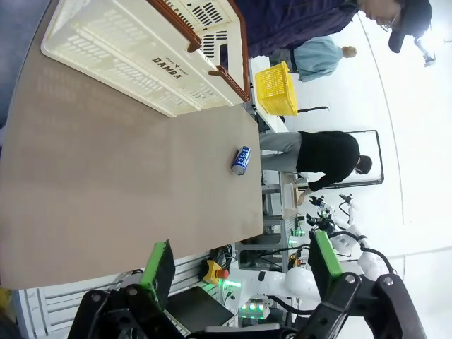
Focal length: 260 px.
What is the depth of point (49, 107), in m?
0.31
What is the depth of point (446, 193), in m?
3.45
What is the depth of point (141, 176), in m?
0.51
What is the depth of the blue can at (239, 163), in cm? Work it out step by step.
Actual span ≈ 12.3 cm
Edge pixels: (236, 174), (246, 146)
Apparent span = √((246 − 236)² + (174 − 146)²) = 30 px
Distance = focal length × actual span / apparent span = 260 × 12.3 / 30 = 106.6 cm
